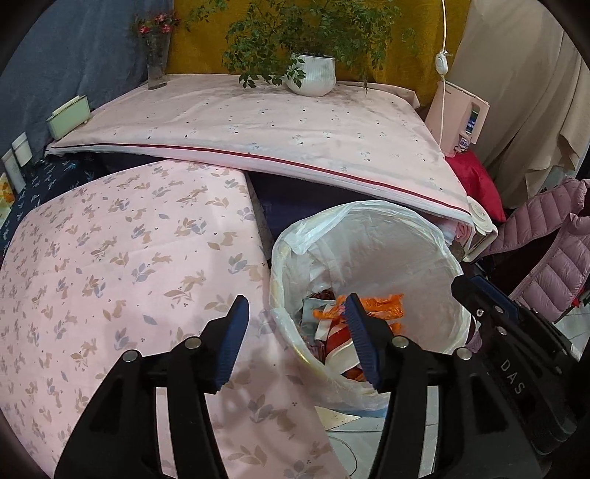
By my estimate, the white plastic bag at (369, 236) is 0.344 m from the camera.
The spot at pixel (438, 288) sits 0.280 m from the camera.
From the lens, the pink floral bedspread at (122, 265) is about 0.230 m away.
The spot at pixel (345, 271) appears at a camera distance of 0.407 m.
